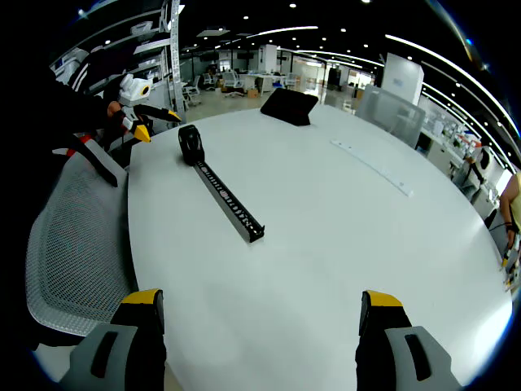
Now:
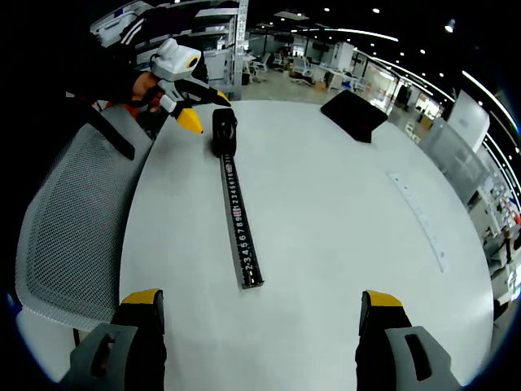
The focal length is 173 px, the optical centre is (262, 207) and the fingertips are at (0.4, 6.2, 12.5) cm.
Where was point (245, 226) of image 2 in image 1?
[243, 211]
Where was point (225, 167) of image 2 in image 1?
[201, 170]
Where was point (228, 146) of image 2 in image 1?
[198, 155]
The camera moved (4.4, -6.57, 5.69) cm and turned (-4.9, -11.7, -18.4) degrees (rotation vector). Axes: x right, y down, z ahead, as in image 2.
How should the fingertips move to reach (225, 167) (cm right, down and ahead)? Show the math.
Match in image 1: (201, 170)
Lens distortion: too large to triangulate
Depth ≈ 30.3 cm
Right of the camera ≈ -6.8 cm
Down from the camera ≈ -7.2 cm
From the fingertips = (right, down, depth) - fingertips = (-6.8, -7.2, 30.3) - (0.4, 6.2, 12.5) = (-7.2, -13.4, 17.8) cm
Between the fingers? no
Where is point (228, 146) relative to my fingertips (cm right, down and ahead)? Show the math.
Match in image 1: (198, 155)
Lens distortion: too large to triangulate
Depth ≈ 31.4 cm
Right of the camera ≈ -6.6 cm
Down from the camera ≈ -11.7 cm
From the fingertips = (right, down, depth) - fingertips = (-6.6, -11.7, 31.4) - (0.4, 6.2, 12.5) = (-7.0, -17.9, 18.9) cm
Between the fingers? no
